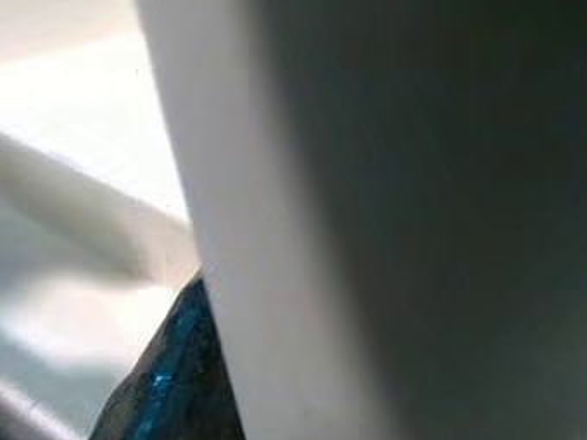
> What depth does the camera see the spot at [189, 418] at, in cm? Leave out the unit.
6.4
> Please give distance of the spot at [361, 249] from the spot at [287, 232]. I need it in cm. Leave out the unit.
0.6
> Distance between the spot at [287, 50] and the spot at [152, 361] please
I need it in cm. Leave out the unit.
3.7
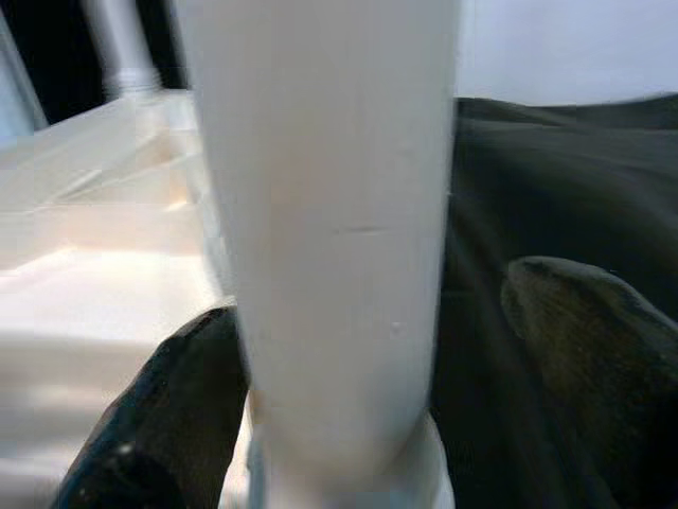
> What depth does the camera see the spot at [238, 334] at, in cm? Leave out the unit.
7.7
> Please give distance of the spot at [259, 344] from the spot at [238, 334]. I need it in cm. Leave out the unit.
0.7
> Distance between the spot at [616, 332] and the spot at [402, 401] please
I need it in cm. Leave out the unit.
3.7
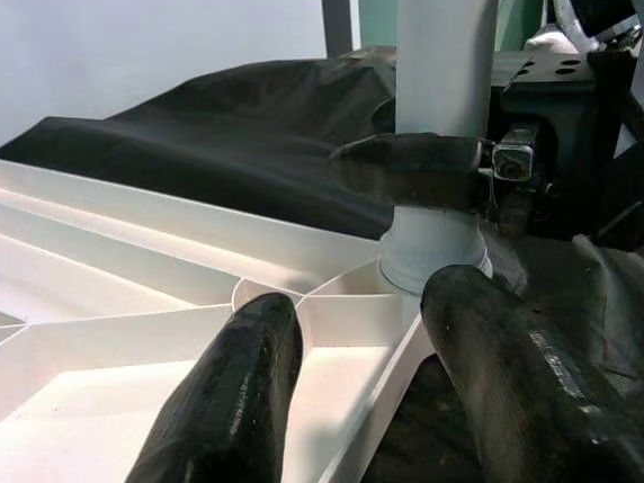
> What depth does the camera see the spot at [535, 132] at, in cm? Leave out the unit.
14.7
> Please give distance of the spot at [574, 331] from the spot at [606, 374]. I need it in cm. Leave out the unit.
2.6
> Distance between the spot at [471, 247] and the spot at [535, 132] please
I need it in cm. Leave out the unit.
6.6
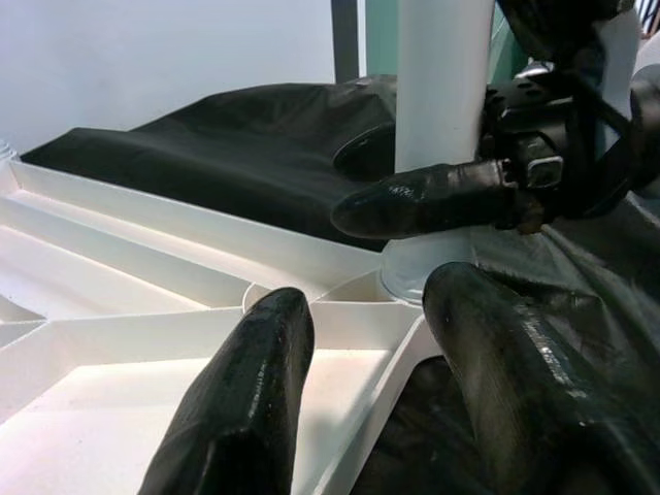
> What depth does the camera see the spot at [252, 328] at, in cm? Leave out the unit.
7.5
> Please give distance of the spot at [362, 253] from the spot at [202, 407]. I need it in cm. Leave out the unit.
17.4
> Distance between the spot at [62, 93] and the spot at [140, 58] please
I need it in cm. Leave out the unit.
10.9
